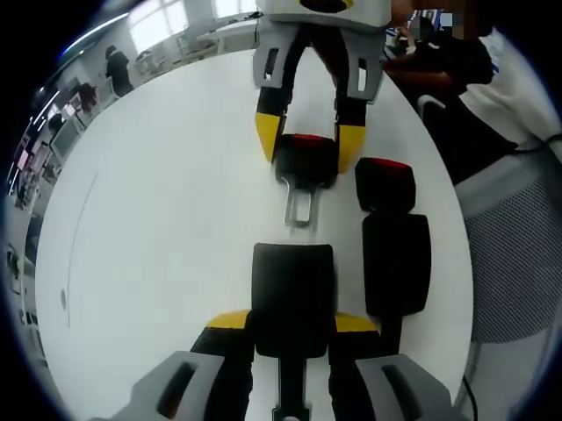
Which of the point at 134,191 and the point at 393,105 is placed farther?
the point at 393,105

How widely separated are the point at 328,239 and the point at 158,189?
0.178 metres

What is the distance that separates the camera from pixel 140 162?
0.589 feet

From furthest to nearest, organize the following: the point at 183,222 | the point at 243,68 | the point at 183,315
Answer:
the point at 243,68 > the point at 183,222 > the point at 183,315

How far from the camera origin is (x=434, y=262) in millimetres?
133

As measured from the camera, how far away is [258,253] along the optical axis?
0.343ft

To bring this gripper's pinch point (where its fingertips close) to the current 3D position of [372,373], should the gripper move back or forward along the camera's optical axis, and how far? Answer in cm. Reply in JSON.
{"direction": "back", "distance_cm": 7.1}

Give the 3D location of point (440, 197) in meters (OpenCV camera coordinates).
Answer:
(0.173, -0.029, 0.159)

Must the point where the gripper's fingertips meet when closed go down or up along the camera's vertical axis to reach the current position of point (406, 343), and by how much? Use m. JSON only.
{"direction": "down", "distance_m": 0.043}

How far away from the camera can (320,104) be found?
0.679 ft

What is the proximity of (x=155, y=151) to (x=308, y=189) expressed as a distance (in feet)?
0.669

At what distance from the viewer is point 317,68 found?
10.23 inches

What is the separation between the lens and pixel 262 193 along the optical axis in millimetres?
157

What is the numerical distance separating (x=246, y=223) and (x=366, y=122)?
19.1 centimetres

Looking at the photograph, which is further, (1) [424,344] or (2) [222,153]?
(2) [222,153]

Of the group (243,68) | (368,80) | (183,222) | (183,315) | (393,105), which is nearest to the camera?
(368,80)

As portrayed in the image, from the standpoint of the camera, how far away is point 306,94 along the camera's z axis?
217 millimetres

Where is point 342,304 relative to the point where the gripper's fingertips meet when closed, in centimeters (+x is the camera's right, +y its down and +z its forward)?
(3.6, 0.2, 0.9)

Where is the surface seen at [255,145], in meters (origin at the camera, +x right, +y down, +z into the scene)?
(-0.033, -0.080, 0.179)

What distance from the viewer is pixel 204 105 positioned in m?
0.215

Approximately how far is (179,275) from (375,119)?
0.282m

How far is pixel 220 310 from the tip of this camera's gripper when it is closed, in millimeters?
56

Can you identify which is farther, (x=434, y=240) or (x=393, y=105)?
(x=393, y=105)

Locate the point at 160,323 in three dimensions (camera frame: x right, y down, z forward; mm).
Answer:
(-110, 86, 114)

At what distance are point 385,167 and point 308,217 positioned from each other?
0.250ft

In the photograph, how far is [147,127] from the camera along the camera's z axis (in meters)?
0.209

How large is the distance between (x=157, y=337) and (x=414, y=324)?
221 mm
